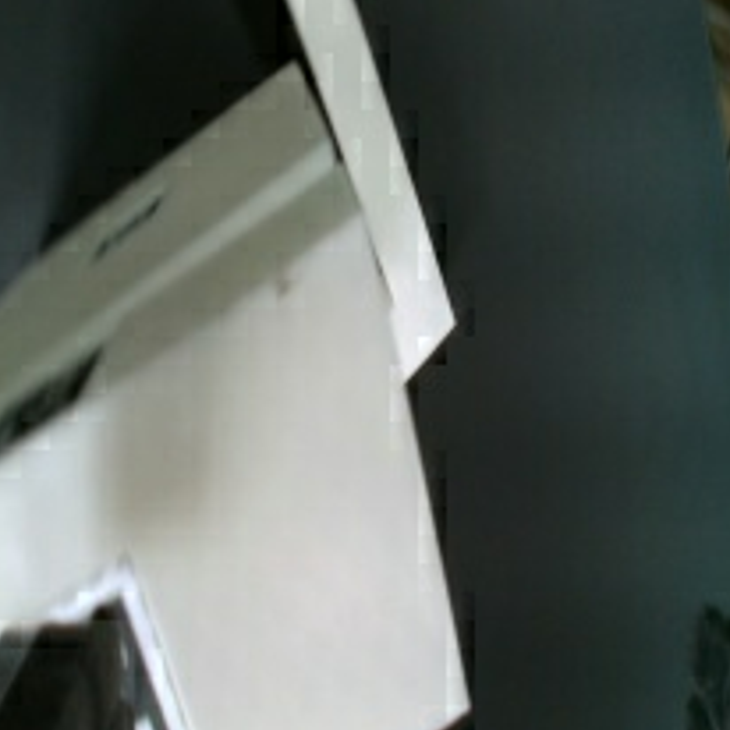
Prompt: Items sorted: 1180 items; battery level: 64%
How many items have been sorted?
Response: 1180 items have been sorted.

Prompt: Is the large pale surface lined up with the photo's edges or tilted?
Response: Tilted

Prompt: I want the one farther from the camera, the thin white edge strip at x=373, y=164 or point x=69, y=575. Tell me briefly.
Response: The thin white edge strip at x=373, y=164, it's more distant.

Prompt: Camera distance of the point at x=249, y=430, in centimetres? Tell me briefly.
Response: Around 8.9 cm.

Prompt: Which of the two, point x=561, y=497 or point x=419, y=721, is further from the camera? Tell me briefly.
Response: Point x=561, y=497 is more distant.

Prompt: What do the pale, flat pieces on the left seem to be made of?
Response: Possibly cardboard or painted board

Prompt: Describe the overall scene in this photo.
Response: Pale, flat-sided pieces that look like parts of a box or panels sit at an angle across the left side, against a dark blue-grey surface. A dark area with a bright white border shows in the lower left corner. The picture is blurry, and the pale pieces carry a few dark marks.

